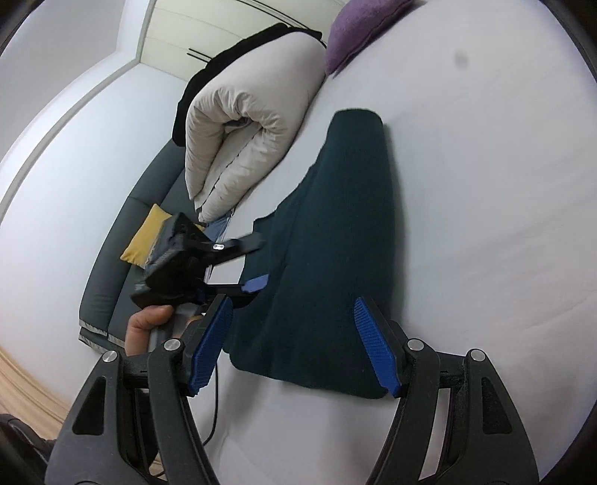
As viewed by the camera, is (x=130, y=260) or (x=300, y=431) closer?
(x=300, y=431)

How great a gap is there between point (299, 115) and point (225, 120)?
0.26 metres

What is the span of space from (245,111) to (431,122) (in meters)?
0.59

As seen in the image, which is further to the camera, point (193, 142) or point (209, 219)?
point (209, 219)

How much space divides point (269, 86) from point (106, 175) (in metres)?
1.83

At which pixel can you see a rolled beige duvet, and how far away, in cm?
[246, 123], 74.0 cm

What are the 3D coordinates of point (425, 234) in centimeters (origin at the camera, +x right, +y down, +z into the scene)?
(10.1, -0.7, 15.9)

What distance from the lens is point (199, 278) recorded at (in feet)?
0.81

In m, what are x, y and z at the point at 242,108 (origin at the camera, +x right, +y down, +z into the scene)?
(-0.159, -0.417, 0.622)

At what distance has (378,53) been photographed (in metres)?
0.44

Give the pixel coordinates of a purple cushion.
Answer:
[362,29]

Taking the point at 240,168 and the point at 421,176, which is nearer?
the point at 421,176

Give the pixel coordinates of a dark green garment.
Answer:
(331, 246)

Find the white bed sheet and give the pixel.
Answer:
(485, 223)

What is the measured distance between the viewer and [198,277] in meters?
0.24

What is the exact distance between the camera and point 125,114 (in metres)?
1.78

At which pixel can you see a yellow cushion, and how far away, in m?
(147, 234), 1.308 m

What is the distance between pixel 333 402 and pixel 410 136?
27.5 centimetres

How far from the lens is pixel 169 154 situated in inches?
65.34

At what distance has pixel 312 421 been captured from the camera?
0.518 feet

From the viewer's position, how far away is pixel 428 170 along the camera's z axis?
0.586 feet

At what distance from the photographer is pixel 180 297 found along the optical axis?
248mm
